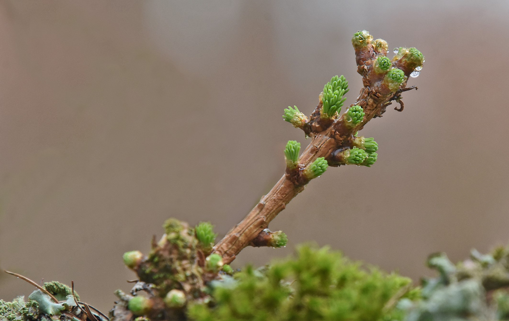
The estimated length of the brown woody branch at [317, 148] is 5.2 centimeters.
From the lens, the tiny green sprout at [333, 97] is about 9.1 centimeters away.
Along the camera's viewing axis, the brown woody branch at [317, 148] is 9.3 centimeters out.
